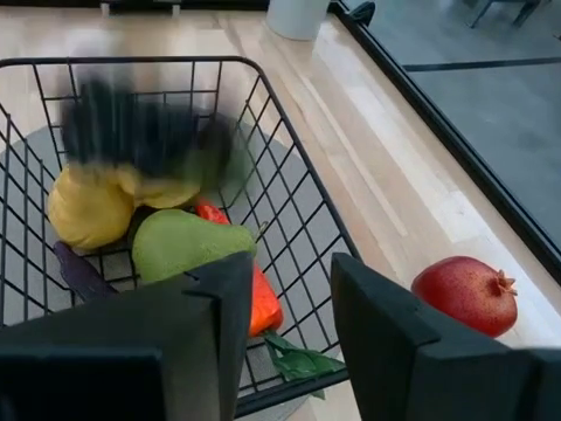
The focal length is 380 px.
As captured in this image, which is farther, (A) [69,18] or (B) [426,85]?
(B) [426,85]

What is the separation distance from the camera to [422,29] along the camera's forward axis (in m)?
2.985

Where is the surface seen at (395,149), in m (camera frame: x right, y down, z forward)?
(0.156, -0.084, 0.522)

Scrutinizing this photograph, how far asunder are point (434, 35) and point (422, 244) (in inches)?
121.72

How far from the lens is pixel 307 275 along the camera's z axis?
36.6 centimetres

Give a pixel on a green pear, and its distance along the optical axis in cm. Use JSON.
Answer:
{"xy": [186, 243], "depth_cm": 26.8}

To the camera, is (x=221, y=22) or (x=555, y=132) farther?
(x=555, y=132)

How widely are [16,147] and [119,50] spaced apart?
21.7cm

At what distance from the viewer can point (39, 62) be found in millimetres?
271

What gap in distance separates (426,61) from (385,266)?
8.830ft

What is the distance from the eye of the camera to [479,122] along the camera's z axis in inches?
93.36

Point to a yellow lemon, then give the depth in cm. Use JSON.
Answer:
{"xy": [90, 208], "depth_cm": 28.3}

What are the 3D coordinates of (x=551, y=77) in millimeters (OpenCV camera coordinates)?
(2120, -1044, 3043)

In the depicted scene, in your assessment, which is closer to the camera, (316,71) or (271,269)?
(271,269)

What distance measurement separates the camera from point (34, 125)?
1.270 ft

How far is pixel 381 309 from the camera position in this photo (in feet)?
0.239

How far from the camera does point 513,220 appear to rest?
0.484m

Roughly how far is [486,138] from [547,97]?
0.978 m

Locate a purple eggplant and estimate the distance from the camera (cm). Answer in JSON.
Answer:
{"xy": [81, 271], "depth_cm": 28.6}

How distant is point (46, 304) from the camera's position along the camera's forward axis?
27.9 centimetres
